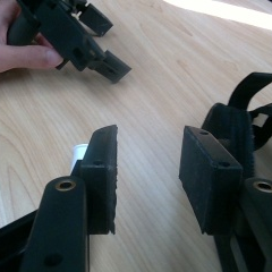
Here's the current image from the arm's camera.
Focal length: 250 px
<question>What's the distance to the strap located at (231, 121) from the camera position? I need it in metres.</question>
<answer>~0.170 m</answer>
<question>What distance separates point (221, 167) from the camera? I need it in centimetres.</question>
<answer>~7.4 cm</answer>
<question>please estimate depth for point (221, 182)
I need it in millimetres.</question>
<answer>~75 mm</answer>
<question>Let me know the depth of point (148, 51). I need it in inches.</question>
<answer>~12.6 in</answer>
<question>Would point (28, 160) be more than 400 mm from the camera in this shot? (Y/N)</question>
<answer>N</answer>
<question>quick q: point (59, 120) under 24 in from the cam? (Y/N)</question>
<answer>Y</answer>
